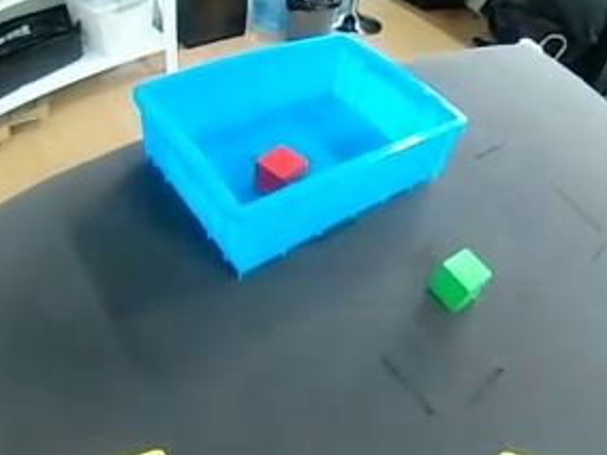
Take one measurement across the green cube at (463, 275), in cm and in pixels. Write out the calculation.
Physical size ≈ 4.4 cm
Endpoints: (437, 302), (479, 260)
Size in the image = √((479 - 437)² + (302 - 260)²) = 59 px
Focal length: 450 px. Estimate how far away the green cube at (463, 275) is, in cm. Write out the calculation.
Depth = focal length × physical size / size in the image = 450 × 4.4 / 59 = 33.6 cm
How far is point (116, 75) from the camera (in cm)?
155.7
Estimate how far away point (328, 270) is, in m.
0.327
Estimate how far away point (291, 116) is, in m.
0.412
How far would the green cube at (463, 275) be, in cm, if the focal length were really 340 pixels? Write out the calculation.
Depth = focal length × physical size / size in the image = 340 × 4.4 / 59 = 25.4 cm
